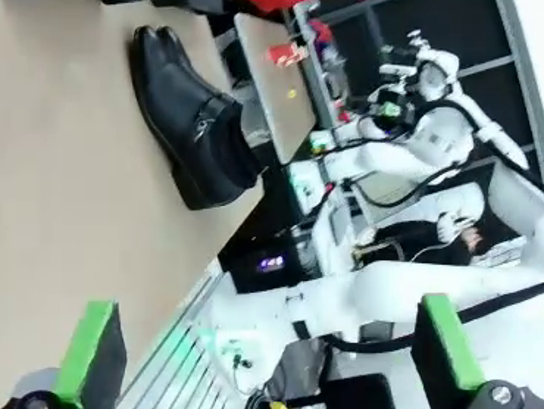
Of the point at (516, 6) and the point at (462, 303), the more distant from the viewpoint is the point at (516, 6).
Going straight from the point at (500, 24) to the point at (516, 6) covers 32 cm.
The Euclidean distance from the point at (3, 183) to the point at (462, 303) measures 77 cm.
